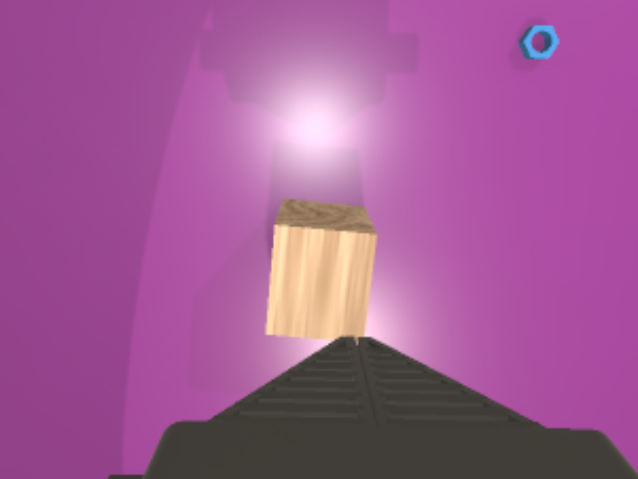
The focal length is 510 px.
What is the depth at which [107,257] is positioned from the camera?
0.234 metres

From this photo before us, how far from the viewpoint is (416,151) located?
0.222 meters

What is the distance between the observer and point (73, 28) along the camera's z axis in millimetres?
206

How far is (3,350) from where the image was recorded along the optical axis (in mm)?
246

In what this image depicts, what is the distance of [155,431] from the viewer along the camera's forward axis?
10.20 inches

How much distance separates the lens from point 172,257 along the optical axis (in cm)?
23.5

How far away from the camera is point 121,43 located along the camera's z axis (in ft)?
0.683

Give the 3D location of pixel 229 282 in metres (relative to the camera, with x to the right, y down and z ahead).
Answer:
(-0.041, 0.019, 0.238)

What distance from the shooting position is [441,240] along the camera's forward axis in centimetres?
23.4

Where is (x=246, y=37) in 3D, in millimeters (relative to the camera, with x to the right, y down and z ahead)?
(-31, -86, 208)
